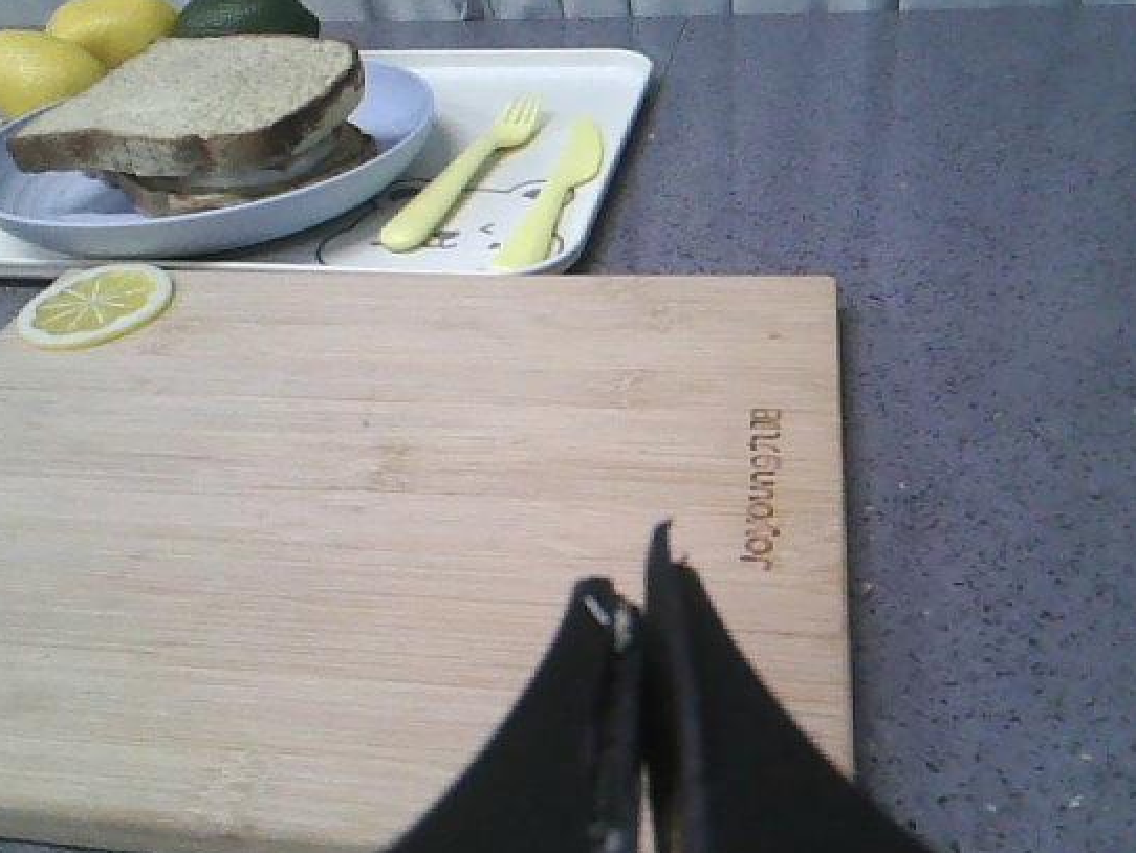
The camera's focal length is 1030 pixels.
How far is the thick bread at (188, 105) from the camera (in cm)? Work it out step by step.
True size ≈ 15.0 cm
Endpoints: (45, 111), (359, 99)
Size in pixels = √((359 - 45)² + (111 - 99)²) = 314 px
Distance = focal length · true size / size in pixels = 1030 · 15.0 / 314 = 49.2 cm
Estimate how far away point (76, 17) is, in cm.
62.1
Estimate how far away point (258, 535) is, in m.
0.309
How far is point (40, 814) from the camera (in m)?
0.244
